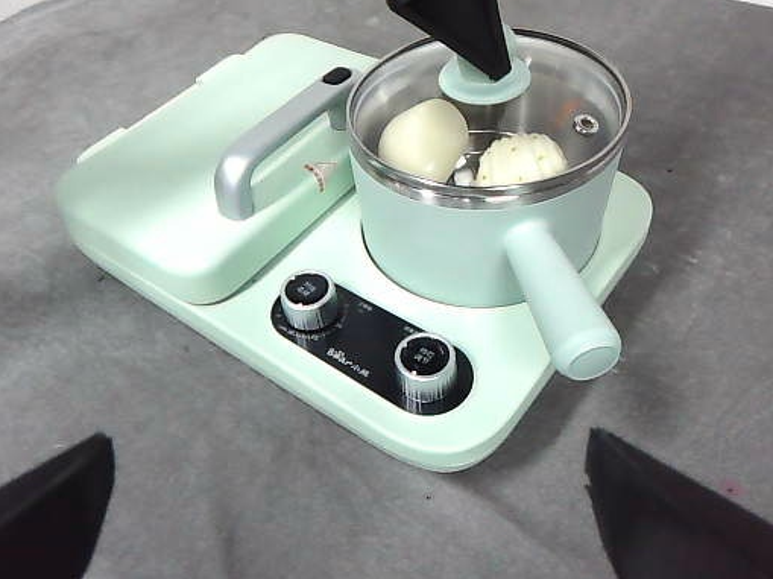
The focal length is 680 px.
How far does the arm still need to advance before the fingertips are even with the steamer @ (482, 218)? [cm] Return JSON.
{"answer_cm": 23.8}
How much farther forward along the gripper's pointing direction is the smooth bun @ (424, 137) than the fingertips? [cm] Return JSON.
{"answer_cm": 31.9}
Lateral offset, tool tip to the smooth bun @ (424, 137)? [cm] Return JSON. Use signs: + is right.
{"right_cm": 4.6}
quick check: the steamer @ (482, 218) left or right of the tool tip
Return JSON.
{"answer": "right"}
